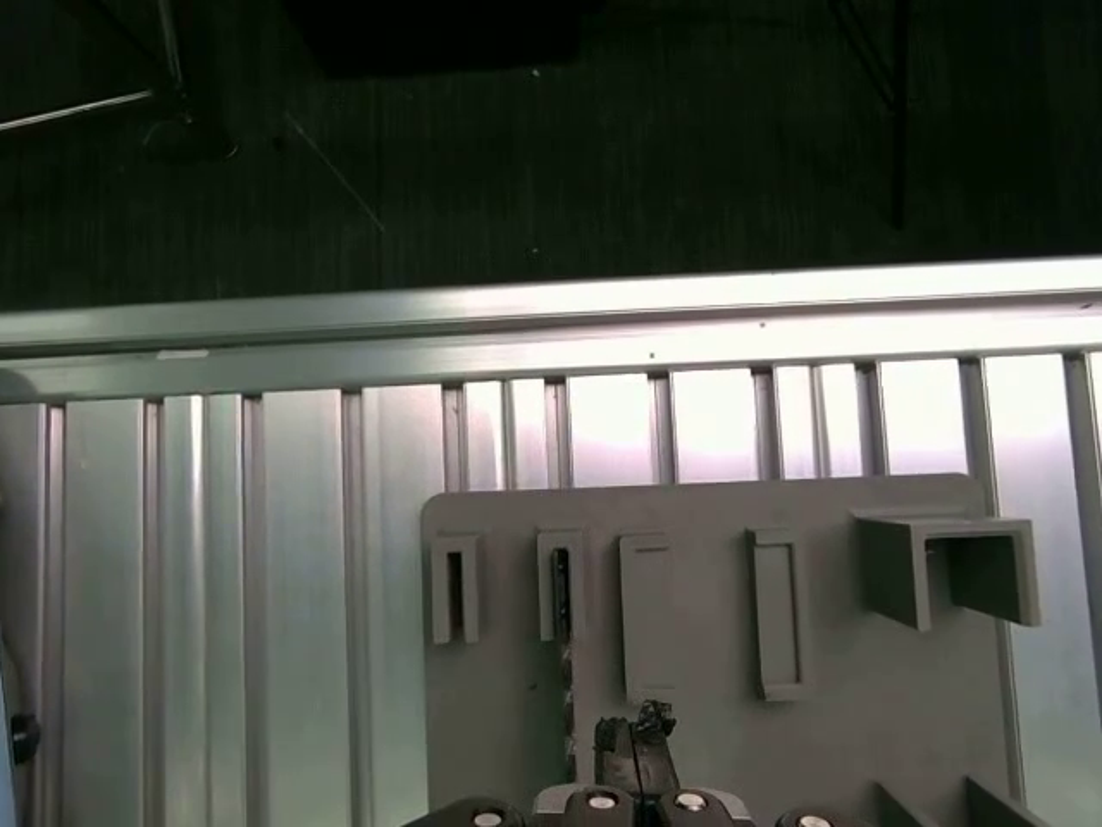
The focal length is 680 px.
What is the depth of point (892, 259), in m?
1.033
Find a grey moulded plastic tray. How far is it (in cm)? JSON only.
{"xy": [813, 621], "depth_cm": 24.7}
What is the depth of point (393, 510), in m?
0.255
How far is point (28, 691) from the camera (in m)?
0.251
